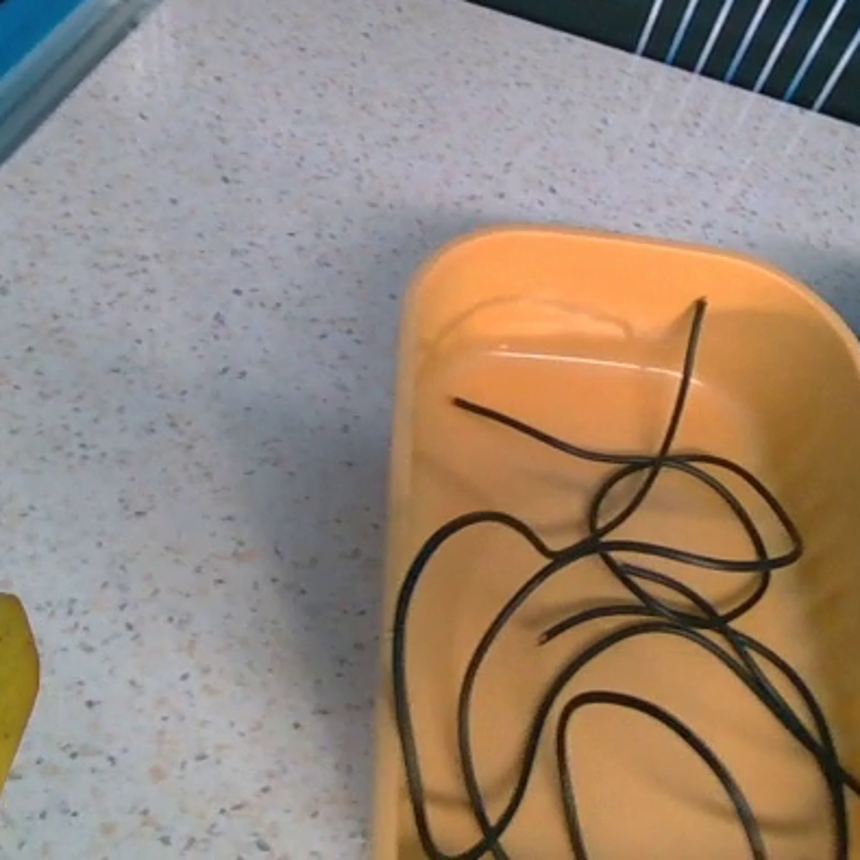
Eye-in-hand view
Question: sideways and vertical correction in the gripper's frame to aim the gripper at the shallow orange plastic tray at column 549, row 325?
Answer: right 0.038 m, then down 0.075 m

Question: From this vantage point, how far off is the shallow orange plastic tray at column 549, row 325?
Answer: roughly 0.334 m

